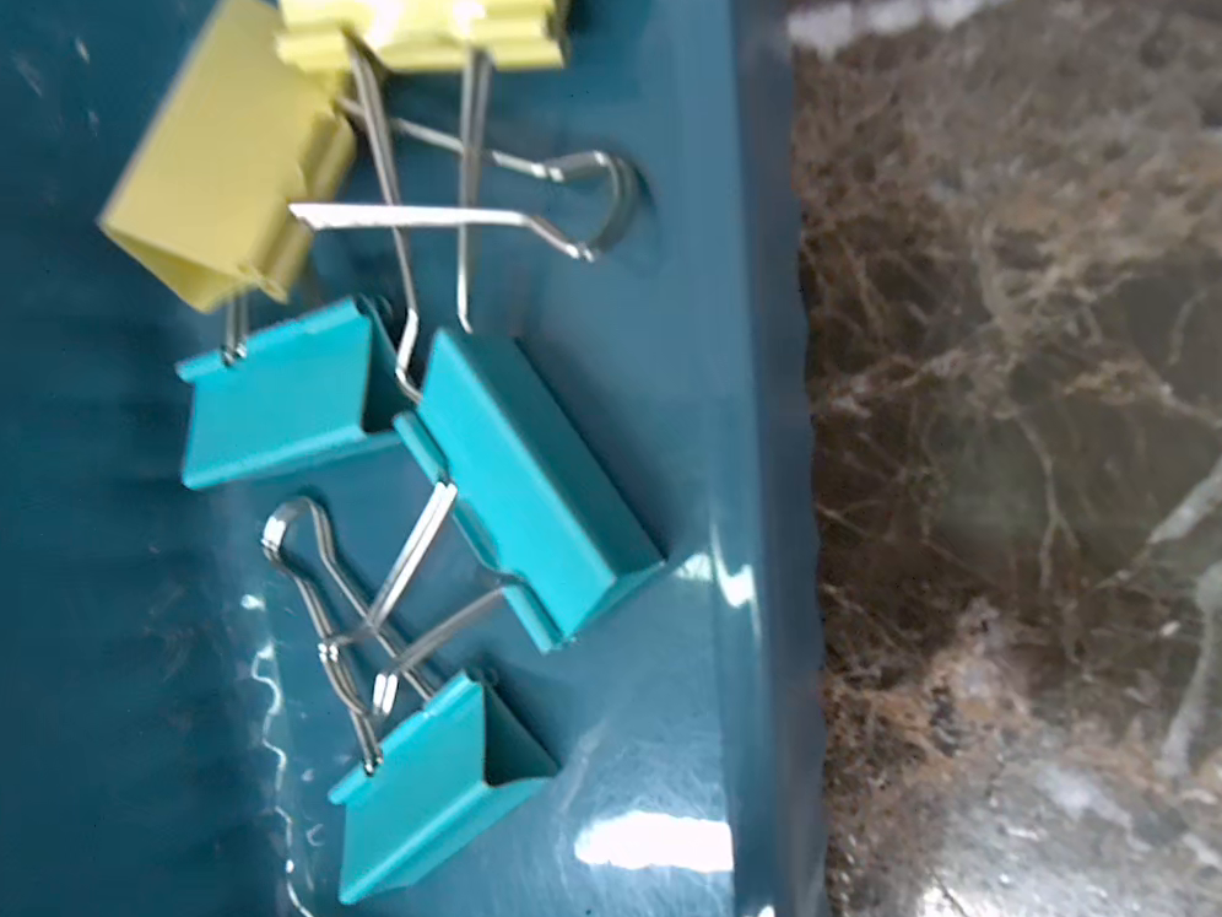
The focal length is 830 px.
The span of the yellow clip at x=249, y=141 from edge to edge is 1.2 in.
